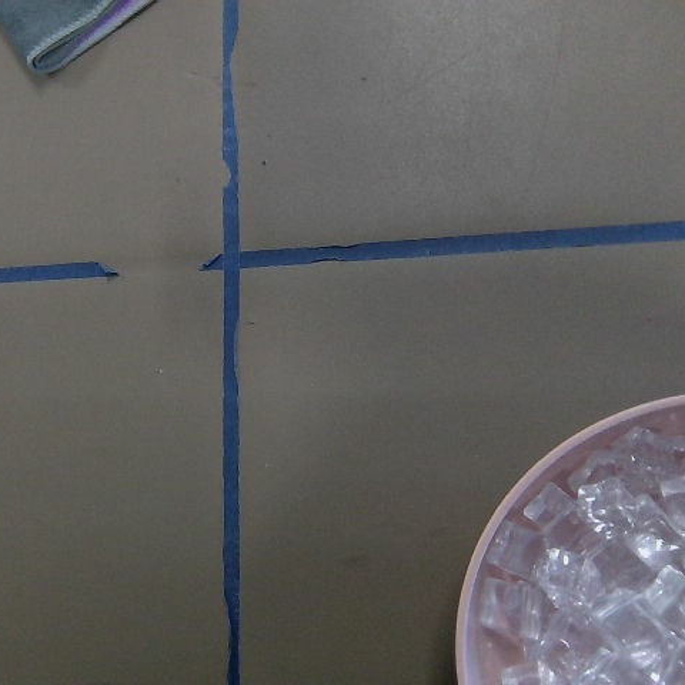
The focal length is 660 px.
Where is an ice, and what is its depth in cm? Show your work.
Pixel: (515, 548)
Edges: (506, 572), (524, 528)
Apparent span = √((524 − 506)² + (572 − 528)²) = 48 px
True span ≈ 2.1 cm
Distance = focal length × true span / apparent span = 660 × 2.1 / 48 = 28.9 cm
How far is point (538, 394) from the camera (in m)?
0.347
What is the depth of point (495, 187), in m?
0.360
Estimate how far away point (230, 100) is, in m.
0.402
